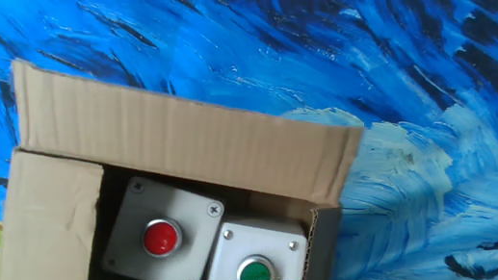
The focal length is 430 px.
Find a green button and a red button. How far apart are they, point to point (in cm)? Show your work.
Green button: at (254, 273), depth ≈ 33.4 cm
Red button: at (161, 237), depth ≈ 31.7 cm
Gap across the image ≈ 7.4 cm
Depth gap = 33.4 − 31.7 = 1.7 cm
Straight-line distance = √(gap across the image² + depth gap²) = √(7.4² + 1.7²) = 7.6 cm
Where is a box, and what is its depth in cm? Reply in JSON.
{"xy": [105, 131], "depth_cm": 25.8}
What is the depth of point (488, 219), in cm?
43.6
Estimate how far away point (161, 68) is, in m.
0.414
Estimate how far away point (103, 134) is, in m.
0.259
